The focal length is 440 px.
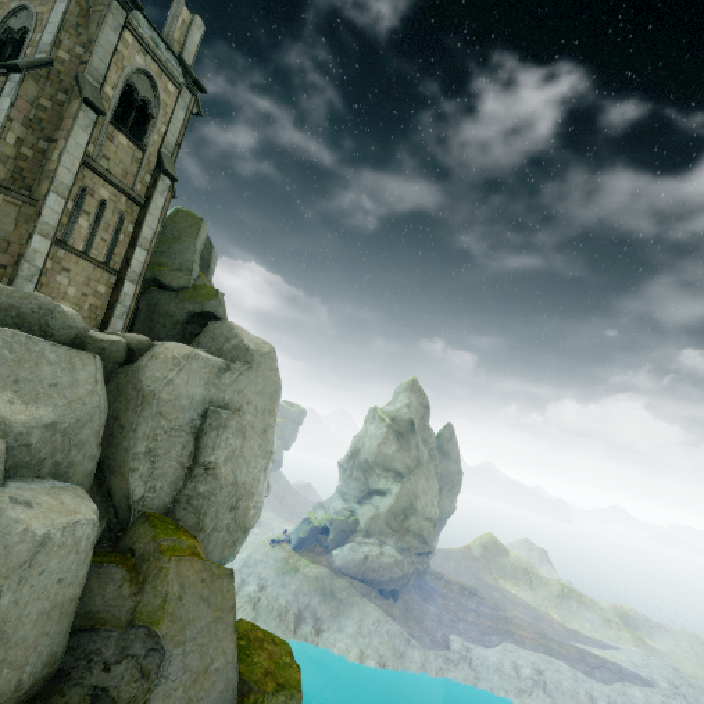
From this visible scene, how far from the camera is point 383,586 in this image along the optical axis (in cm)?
5119

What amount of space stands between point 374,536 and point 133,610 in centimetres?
4651

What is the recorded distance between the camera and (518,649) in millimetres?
47691

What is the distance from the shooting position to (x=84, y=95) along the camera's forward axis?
1779 centimetres

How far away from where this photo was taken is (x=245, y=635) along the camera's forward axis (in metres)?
18.0

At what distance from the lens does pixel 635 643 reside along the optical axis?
59778 millimetres

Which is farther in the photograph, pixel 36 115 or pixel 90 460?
pixel 36 115

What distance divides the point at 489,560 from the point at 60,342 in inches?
3063

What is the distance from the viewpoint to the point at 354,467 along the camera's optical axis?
6699cm

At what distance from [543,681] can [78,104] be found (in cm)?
5940

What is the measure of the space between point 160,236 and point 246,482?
47.1ft

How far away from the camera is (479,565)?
7305 centimetres

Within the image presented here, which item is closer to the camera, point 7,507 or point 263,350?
point 7,507

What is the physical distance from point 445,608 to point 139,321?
51258 millimetres

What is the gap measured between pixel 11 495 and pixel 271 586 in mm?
43544

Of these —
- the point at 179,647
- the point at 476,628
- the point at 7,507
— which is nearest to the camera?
the point at 7,507

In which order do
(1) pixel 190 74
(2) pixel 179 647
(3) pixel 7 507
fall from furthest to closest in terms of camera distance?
(1) pixel 190 74
(2) pixel 179 647
(3) pixel 7 507

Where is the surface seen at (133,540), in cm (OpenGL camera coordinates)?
(-769, -676, -1566)

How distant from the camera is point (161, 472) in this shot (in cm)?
1750

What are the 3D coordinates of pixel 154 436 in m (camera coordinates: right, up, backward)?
(-7.47, -3.31, -17.12)

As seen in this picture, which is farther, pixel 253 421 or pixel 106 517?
pixel 253 421

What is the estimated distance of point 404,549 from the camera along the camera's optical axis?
56.1 metres

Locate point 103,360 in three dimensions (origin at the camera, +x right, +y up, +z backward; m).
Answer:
(-9.27, -0.41, -17.17)
